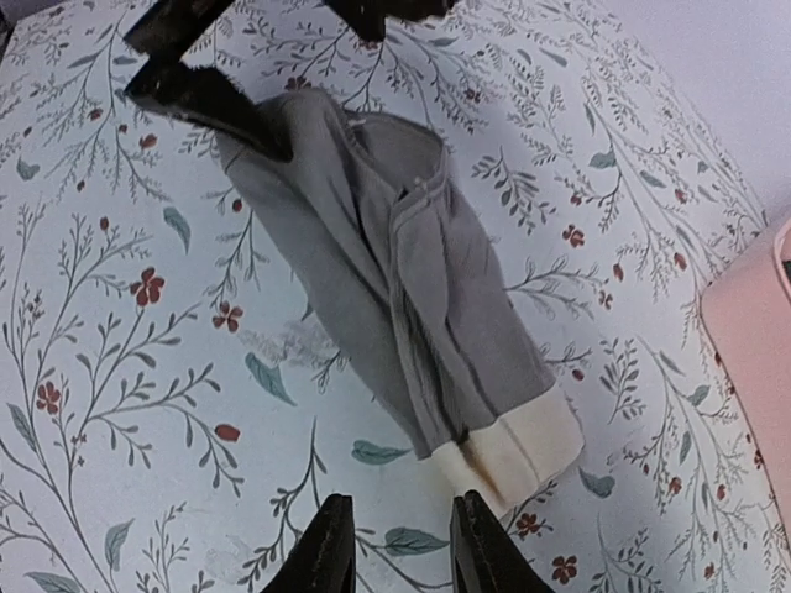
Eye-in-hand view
Horizontally, the gripper falls on this side of the pink divided tray @ (748, 303) in the photo: left
In the frame, the pink divided tray @ (748, 303) relative to the ribbed grey cloth @ (391, 256) is on the right.
